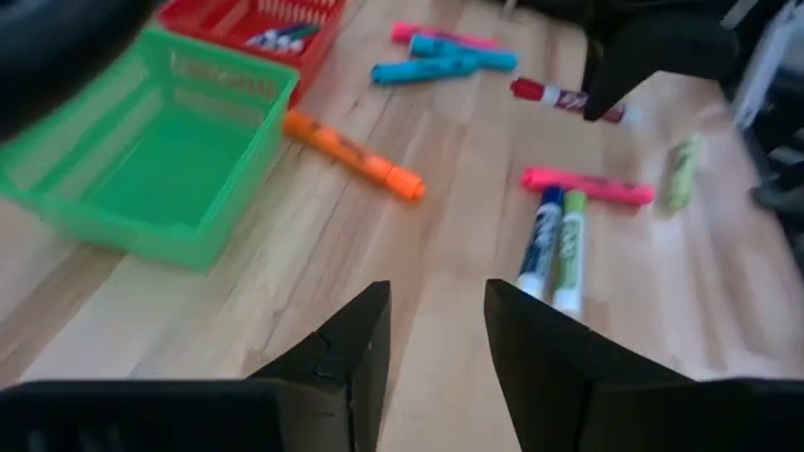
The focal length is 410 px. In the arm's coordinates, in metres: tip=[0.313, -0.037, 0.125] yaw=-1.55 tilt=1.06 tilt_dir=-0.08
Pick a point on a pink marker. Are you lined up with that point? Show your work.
Pink marker: pixel (601, 188)
Spot straight below the gripper: (377, 431)
Error right in the image ~ 0.181 m
Error up in the image ~ 0.194 m
Image right, in the arm's axes = (cos(yaw), sin(yaw)) = (cos(-1.55), sin(-1.55)) = (0.021, -1.000)
Image up, in the arm's axes = (-sin(yaw), cos(yaw)) = (1.000, 0.021)
Move = error right * image right + error up * image up = 0.181 * (0.021, -1.000) + 0.194 * (1.000, 0.021) = (0.198, -0.177) m
Target = tip + move = (0.313, -0.037) + (0.198, -0.177) = (0.511, -0.214) m
Length of the move = sqrt(0.198**2 + (-0.177)**2) = 0.266 m
Lined up (within 0.02 m)? 0.266 >= 0.02, so no
